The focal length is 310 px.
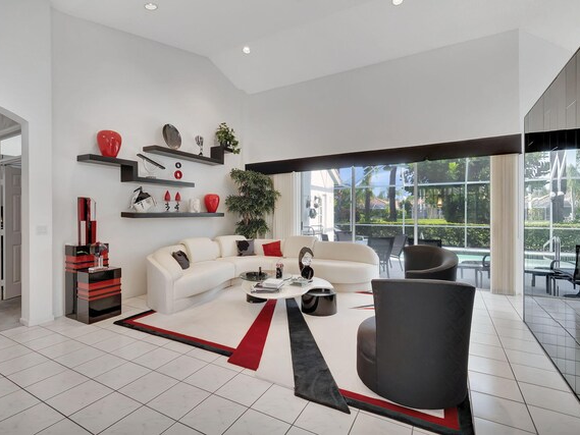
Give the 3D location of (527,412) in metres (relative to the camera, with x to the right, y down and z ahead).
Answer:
(1.64, 1.35, 2.19)

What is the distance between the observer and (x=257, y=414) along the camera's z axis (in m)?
2.12

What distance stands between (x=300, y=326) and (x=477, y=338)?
195 cm

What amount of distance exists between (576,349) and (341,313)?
2292 mm

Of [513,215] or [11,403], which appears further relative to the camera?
[513,215]

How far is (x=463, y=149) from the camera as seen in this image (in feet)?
17.5

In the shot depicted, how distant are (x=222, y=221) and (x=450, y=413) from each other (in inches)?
215

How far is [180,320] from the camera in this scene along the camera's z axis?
3.89 meters

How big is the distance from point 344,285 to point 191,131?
13.3 ft

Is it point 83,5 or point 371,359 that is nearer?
point 371,359

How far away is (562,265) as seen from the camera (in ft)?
9.09

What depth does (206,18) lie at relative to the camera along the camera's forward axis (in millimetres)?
4610

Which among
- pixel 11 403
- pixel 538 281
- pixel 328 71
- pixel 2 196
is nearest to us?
pixel 11 403

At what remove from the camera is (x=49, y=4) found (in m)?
3.83

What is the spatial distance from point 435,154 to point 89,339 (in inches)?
228

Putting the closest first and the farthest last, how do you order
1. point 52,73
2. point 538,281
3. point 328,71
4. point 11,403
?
1. point 11,403
2. point 538,281
3. point 52,73
4. point 328,71

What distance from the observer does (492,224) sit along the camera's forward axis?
5243 millimetres

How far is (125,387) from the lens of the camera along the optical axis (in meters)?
2.42

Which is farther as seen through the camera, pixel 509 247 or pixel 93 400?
pixel 509 247

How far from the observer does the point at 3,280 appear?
4698 mm

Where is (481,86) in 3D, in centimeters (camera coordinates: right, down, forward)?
(315, -217, 519)

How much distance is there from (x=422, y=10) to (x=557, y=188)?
3394mm

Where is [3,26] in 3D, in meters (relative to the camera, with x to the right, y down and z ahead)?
(-3.21, -2.14, 3.39)
